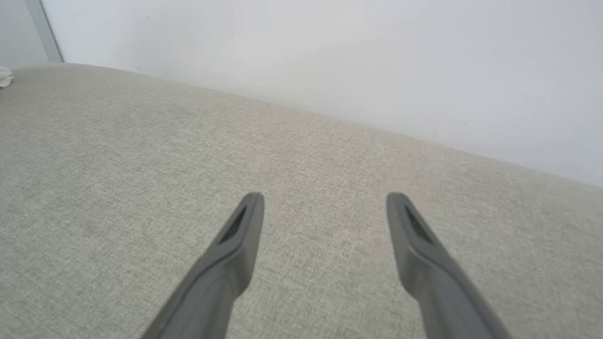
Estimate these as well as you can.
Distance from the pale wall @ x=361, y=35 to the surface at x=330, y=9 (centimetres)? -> The 3D distance between the surface at x=330, y=9 and the pale wall @ x=361, y=35 comes to 6.0 cm.
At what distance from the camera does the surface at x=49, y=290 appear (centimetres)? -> The surface at x=49, y=290 sits 15.8 cm from the camera.
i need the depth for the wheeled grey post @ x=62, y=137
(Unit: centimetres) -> The camera can't see the wheeled grey post from here.
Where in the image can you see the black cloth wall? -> This image doesn't seem to have a black cloth wall in it.
